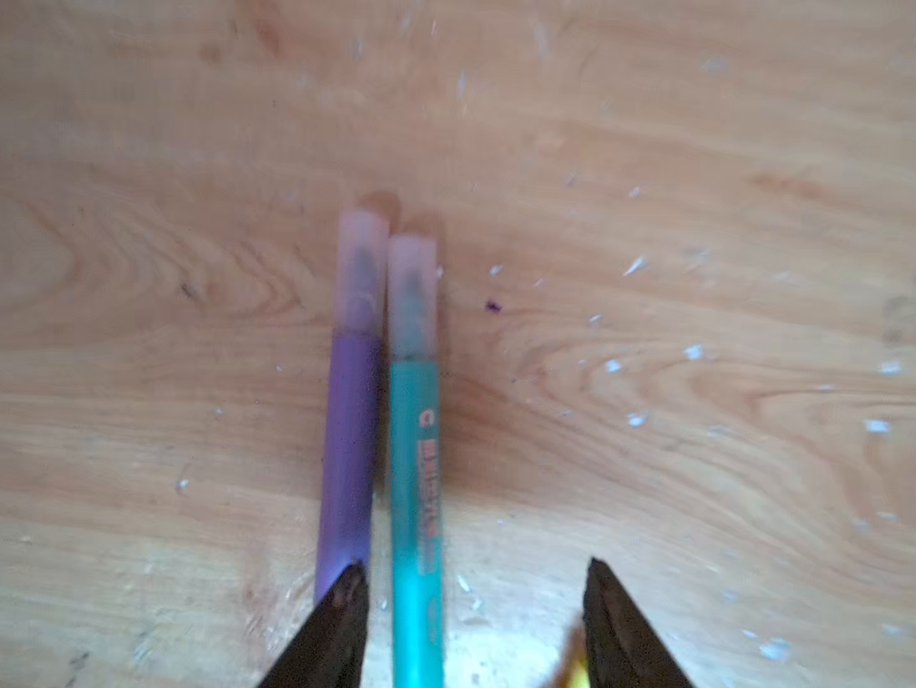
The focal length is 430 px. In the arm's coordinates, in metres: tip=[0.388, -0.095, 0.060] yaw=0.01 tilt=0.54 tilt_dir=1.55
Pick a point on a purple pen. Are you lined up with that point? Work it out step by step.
Purple pen: pixel (350, 454)
Spot straight below the gripper: (460, 522)
Gap right in the picture ≈ -0.033 m
Gap up in the picture ≈ 0.023 m
Picture right, in the arm's axes = (cos(yaw), sin(yaw)) = (cos(0.01), sin(0.01)) = (1.000, 0.010)
Picture up, in the arm's axes = (-sin(yaw), cos(yaw)) = (-0.010, 1.000)
Move = gap right × picture right + gap up × picture up = -0.033 × (1.000, 0.010) + 0.023 × (-0.010, 1.000) = (-0.033, 0.023) m
Target = tip + move = (0.388, -0.095) + (-0.033, 0.023) = (0.355, -0.072) m
Distance to move = √((-0.033)² + 0.023²) = 0.040 m
Lined up (within 0.02 m)? 0.040 ≥ 0.02, so no
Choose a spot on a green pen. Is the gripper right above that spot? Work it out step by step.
Green pen: pixel (413, 251)
Spot straight below the gripper: (460, 522)
Gap right in the picture ≈ -0.015 m
Gap up in the picture ≈ 0.082 m
Picture right, in the arm's axes = (cos(yaw), sin(yaw)) = (cos(0.01), sin(0.01)) = (1.000, 0.010)
Picture up, in the arm's axes = (-sin(yaw), cos(yaw)) = (-0.010, 1.000)
Move = gap right × picture right + gap up × picture up = -0.015 × (1.000, 0.010) + 0.082 × (-0.010, 1.000) = (-0.016, 0.082) m
Target = tip + move = (0.388, -0.095) + (-0.016, 0.082) = (0.372, -0.013) m
Distance to move = √((-0.016)² + 0.082²) = 0.084 m
Lined up (within 0.02 m)? 0.084 ≥ 0.02, so no
